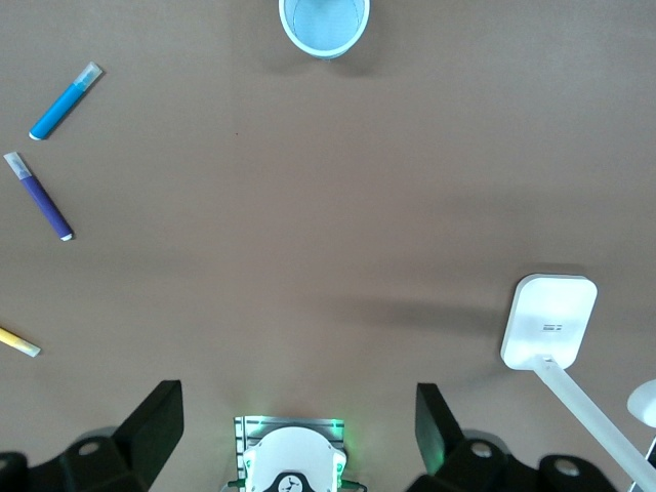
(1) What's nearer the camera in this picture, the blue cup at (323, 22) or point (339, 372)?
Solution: the blue cup at (323, 22)
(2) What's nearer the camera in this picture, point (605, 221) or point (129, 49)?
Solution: point (129, 49)
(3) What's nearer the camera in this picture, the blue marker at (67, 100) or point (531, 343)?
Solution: the blue marker at (67, 100)
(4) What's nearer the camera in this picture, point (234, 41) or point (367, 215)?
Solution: point (234, 41)
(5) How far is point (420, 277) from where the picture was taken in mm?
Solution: 604 mm
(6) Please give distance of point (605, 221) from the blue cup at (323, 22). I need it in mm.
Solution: 481 mm
